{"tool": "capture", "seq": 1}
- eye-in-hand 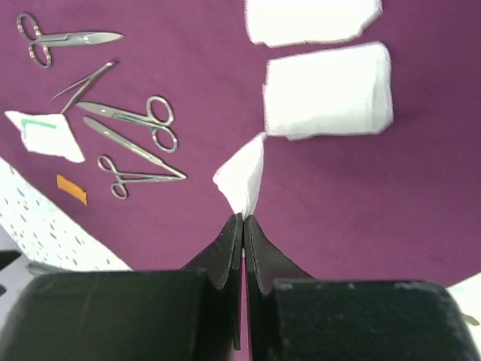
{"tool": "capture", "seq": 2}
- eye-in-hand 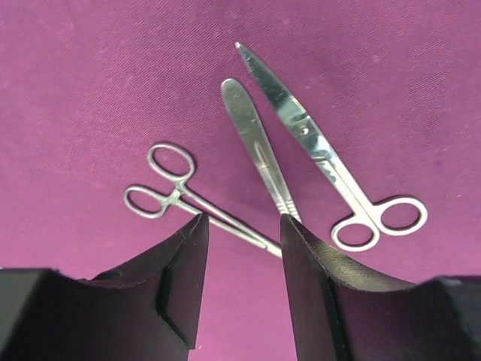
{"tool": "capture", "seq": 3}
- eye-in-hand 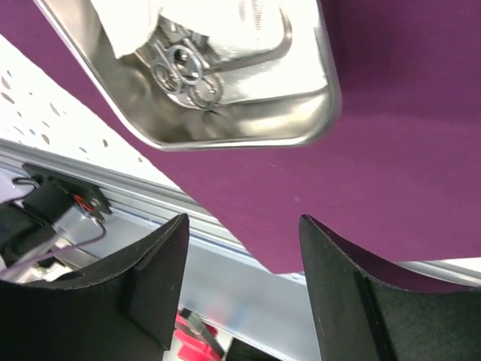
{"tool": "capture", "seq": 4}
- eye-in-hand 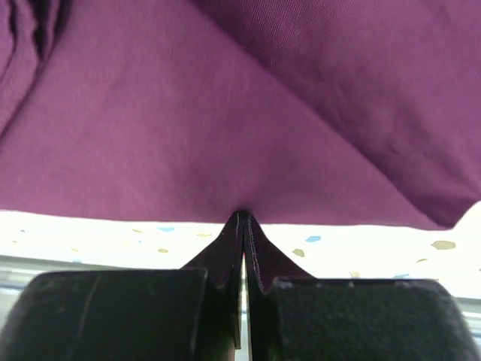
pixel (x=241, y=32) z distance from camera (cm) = 11.8
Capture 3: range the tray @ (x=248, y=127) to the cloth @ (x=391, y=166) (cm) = 10.4
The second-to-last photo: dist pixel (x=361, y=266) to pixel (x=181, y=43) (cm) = 17.8
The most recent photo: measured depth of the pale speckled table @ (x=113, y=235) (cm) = 26.8
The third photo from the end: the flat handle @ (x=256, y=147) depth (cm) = 14.5
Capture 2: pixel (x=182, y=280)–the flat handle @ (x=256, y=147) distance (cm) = 7.7
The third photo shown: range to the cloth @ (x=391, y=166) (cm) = 19.3
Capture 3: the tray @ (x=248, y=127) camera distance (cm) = 22.6
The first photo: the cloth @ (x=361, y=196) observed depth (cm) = 20.0
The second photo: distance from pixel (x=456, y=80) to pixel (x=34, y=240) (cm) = 26.9
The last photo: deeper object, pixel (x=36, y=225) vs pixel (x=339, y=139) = pixel (x=36, y=225)
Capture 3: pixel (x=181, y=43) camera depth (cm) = 19.4
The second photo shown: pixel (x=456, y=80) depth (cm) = 11.7
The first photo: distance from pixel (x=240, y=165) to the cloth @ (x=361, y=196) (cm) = 10.3
